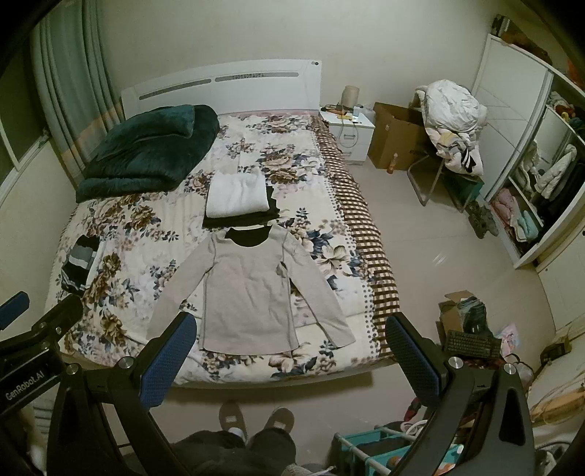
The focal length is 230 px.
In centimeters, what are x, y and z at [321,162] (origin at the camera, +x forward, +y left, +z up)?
(122.3, -16.4, 48.6)

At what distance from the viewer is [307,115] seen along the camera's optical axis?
1.668 m

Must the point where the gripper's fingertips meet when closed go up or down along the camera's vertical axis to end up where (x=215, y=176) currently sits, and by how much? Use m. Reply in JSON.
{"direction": "up", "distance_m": 0.358}

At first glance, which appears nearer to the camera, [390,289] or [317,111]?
[390,289]

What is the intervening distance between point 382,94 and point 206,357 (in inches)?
98.92

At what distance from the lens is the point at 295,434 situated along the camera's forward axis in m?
0.825

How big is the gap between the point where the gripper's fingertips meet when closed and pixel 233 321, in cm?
64.1

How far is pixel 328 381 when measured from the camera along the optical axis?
1.005 meters

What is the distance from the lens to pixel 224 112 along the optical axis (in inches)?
65.93

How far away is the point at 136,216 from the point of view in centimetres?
92.5

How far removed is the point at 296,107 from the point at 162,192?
4.645 ft

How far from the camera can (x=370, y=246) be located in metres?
0.898

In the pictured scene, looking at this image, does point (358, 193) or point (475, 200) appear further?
point (475, 200)

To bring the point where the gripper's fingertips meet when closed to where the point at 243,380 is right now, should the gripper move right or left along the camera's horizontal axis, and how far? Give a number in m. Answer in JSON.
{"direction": "left", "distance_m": 0.165}

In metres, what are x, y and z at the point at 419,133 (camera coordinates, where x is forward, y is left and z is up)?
(1.678, -1.192, 1.070)

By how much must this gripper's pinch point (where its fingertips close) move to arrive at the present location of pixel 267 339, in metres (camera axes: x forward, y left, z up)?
(0.561, 0.087, -0.267)

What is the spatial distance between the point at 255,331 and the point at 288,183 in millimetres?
722

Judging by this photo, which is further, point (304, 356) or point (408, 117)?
point (408, 117)

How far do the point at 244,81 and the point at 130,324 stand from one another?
1914 mm

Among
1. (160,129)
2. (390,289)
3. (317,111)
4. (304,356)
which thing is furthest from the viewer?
(317,111)

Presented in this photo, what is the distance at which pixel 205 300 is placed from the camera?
0.728 meters

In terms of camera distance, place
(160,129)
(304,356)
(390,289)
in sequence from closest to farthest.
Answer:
(304,356) → (390,289) → (160,129)

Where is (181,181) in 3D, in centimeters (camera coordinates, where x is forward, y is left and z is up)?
(107.5, 60.7, 35.5)

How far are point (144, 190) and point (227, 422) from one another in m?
1.276

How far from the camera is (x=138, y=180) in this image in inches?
38.97

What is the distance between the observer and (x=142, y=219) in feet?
3.015

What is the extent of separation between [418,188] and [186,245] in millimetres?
2118
